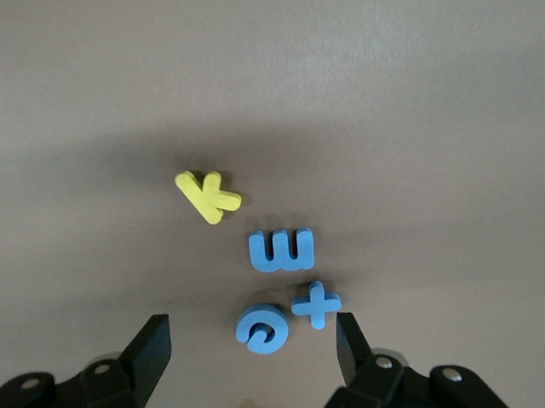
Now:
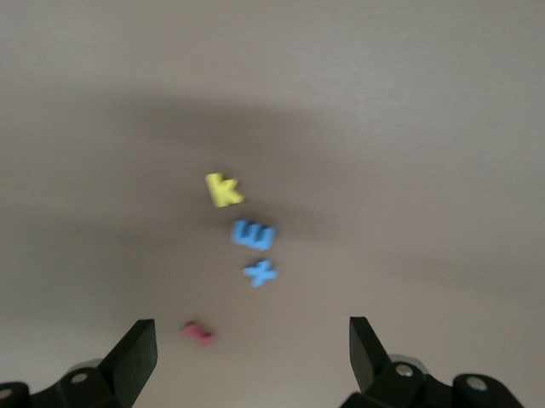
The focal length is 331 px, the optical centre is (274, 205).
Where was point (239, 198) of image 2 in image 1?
[236, 200]
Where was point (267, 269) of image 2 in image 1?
[324, 296]
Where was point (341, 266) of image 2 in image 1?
[443, 249]
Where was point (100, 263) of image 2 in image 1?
[72, 374]
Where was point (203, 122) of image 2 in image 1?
[133, 97]
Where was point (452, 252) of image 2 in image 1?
out of view
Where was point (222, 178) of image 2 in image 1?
[198, 178]
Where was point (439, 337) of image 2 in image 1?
out of view
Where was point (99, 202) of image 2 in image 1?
[32, 286]
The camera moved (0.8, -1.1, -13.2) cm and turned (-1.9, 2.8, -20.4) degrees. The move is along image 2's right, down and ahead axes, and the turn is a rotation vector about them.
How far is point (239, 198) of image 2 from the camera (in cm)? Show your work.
Same point in image 1: (236, 200)
Lens distortion: small
Corrected for the turn = (236, 200) rotated by (1.9, -2.8, 20.4) degrees = (226, 173)
Disparity in y = 173 - 198 = -25 px
Pixels from centre = 173 - 205 = -32 px
Depth = (focal length · move down - pixels from centre · move ahead) / disparity = (331 · (-1.1) - (-32) · (-13.2)) / (-25) = (-364.1 - 422.4) / (-25) = -786.5 / (-25) = 31.5 cm
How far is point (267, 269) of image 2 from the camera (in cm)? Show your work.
Same point in image 1: (324, 296)
Lens distortion: small
Corrected for the turn = (324, 296) rotated by (1.9, -2.8, 20.4) degrees = (275, 293)
Disparity in y = 293 - 269 = 24 px
Pixels from centre = 293 - 205 = 88 px
Depth = (focal length · move down - pixels from centre · move ahead) / disparity = (331 · (-1.1) - 88 · (-13.2)) / 24 = (-364.1 - (-1161.6)) / 24 = 797.5 / 24 = 33.2 cm
